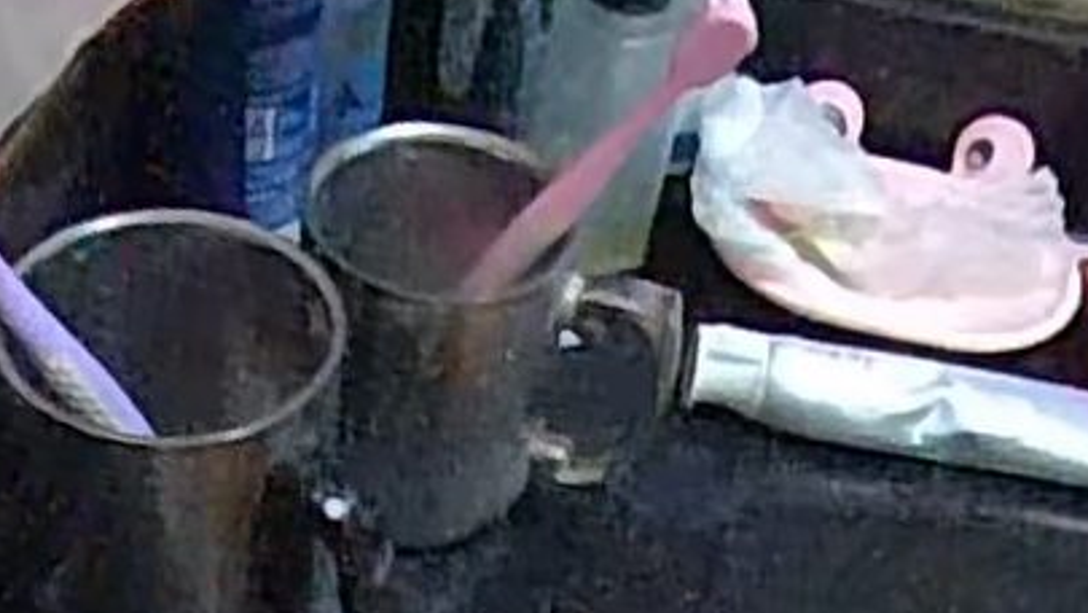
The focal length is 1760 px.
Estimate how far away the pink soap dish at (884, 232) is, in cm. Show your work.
Endpoints: (689, 178), (1082, 257)
Actual size ≈ 14.2 cm
Size in the image = √((1082 − 689)² + (257 − 178)²) = 401 px
Depth = focal length × actual size / size in the image = 1760 × 14.2 / 401 = 62.3 cm
